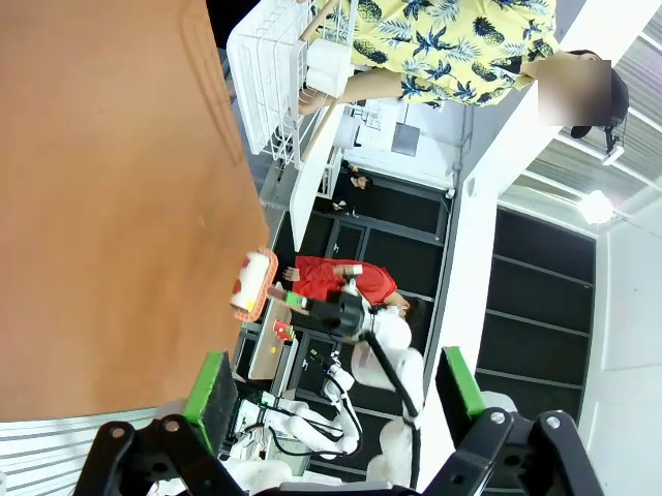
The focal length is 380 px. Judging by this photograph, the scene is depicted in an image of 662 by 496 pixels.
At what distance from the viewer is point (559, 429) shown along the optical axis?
8.7 centimetres

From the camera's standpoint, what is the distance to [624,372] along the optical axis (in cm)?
265.9

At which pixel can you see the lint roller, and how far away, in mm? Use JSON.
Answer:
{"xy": [251, 286], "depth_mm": 654}

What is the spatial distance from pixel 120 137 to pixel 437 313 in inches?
140.82

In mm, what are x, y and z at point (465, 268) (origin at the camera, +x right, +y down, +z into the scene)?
(1346, 145, 3572)

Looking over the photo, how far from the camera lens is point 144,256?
0.506 meters

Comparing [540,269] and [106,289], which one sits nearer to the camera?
[106,289]

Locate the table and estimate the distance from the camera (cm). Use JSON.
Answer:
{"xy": [103, 207], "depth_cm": 38.3}

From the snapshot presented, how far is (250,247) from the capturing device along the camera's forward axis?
1111 millimetres

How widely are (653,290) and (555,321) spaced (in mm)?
1188

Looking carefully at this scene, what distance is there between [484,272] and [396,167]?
1.437 metres

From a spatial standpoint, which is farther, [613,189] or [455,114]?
[455,114]

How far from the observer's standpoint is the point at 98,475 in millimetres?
76

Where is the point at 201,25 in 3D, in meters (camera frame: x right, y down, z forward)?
(-0.194, -0.342, 0.466)

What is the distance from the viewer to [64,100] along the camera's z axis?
0.268 m

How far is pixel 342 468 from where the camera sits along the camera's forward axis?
3.220 m

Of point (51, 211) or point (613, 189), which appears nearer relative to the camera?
point (51, 211)

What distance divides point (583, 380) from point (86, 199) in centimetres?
453.7

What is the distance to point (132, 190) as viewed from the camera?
436 millimetres
